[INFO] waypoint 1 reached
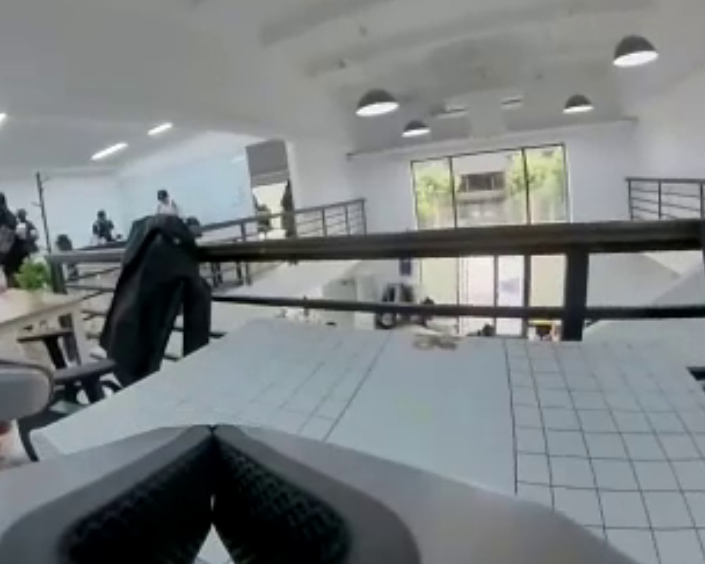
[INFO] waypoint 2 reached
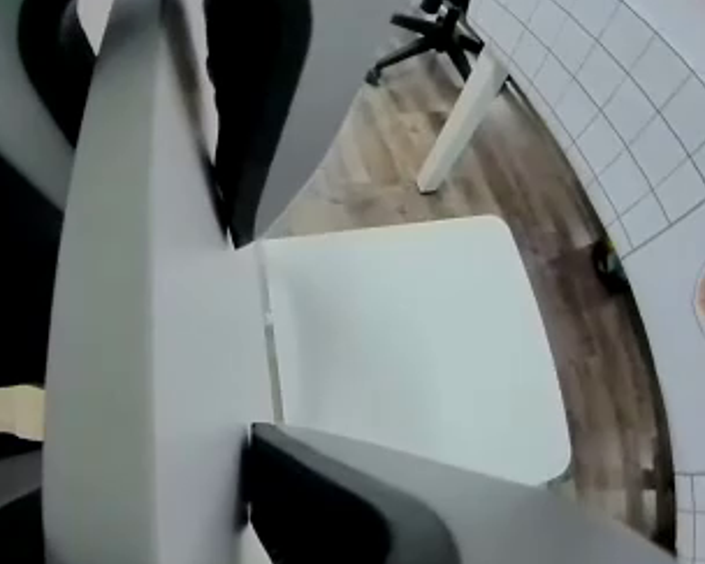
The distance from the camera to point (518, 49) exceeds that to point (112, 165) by 58 cm.
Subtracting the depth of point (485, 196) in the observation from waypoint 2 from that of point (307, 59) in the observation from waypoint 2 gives -108 cm.
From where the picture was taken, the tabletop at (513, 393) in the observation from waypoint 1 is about 70 cm away.
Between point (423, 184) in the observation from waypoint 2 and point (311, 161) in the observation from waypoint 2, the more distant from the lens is point (423, 184) in the observation from waypoint 2.
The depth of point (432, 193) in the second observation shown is 109 cm.
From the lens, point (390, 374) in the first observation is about 80 cm away.
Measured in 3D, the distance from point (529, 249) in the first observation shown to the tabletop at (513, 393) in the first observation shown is 42 cm.
